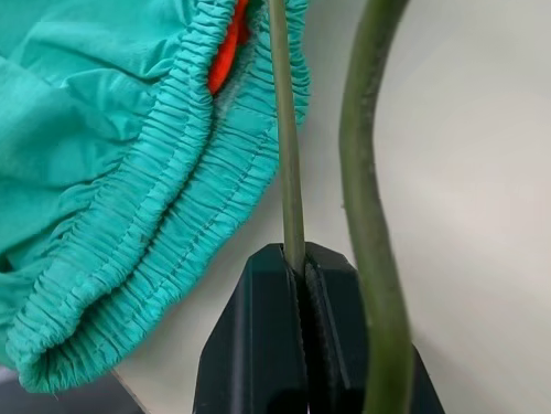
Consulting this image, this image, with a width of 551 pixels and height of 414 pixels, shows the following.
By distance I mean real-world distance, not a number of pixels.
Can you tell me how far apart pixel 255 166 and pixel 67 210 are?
52 millimetres

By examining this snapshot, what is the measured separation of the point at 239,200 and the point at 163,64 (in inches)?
1.67

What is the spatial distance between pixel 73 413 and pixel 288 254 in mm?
265

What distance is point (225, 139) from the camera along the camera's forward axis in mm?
112

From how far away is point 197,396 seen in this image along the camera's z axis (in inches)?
2.37

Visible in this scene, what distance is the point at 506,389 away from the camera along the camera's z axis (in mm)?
118

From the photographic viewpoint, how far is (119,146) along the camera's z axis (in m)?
0.116

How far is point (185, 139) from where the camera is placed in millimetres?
112

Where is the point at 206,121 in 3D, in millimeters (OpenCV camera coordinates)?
(-18, -22, 111)

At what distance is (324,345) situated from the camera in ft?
0.210

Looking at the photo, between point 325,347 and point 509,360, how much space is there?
8.3 cm

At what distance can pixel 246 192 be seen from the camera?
0.110 m

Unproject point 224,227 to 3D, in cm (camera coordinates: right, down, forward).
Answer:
(-1.3, 0.5, 11.0)

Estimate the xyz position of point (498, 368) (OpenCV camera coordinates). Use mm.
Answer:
(60, 44, 119)

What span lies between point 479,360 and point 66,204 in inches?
4.72

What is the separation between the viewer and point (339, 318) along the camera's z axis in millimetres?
65

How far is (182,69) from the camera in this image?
0.113m
